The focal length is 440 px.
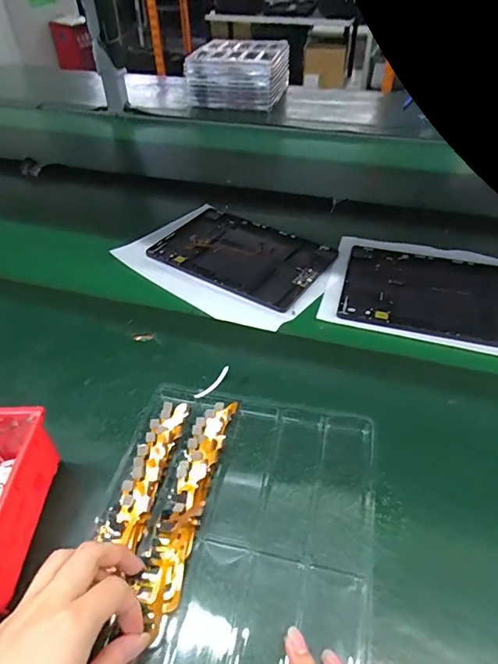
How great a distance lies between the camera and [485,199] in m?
1.19

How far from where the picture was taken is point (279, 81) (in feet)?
4.07

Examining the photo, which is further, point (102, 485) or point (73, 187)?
point (73, 187)

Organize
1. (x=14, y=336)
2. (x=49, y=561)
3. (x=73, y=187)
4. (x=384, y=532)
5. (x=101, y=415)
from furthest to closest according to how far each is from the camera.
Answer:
1. (x=73, y=187)
2. (x=14, y=336)
3. (x=101, y=415)
4. (x=384, y=532)
5. (x=49, y=561)

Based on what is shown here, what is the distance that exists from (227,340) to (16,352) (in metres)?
0.24

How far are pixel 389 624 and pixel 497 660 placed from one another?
0.07 meters

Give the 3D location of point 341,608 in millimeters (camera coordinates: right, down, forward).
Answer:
(66, 198, 317)

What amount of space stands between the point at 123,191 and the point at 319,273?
505mm

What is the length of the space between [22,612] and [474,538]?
1.091 ft

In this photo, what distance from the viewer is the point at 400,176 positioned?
1202 millimetres

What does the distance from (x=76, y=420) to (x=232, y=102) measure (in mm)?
1089

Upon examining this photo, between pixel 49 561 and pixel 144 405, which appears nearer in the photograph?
pixel 49 561

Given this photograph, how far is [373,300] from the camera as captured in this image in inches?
22.42

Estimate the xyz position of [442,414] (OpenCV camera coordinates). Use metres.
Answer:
(0.189, 0.081, 0.433)

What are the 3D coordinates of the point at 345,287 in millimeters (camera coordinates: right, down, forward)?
(128, -60, 590)

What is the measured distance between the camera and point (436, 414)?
433mm

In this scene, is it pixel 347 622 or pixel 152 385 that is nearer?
pixel 347 622

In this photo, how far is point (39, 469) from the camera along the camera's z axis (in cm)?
35.9

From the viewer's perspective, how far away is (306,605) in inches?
12.53

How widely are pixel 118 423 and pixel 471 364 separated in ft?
1.23

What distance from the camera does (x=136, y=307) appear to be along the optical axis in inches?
21.62

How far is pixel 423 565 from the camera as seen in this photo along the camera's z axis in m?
0.34

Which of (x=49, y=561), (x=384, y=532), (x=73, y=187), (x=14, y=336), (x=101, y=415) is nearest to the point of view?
(x=49, y=561)
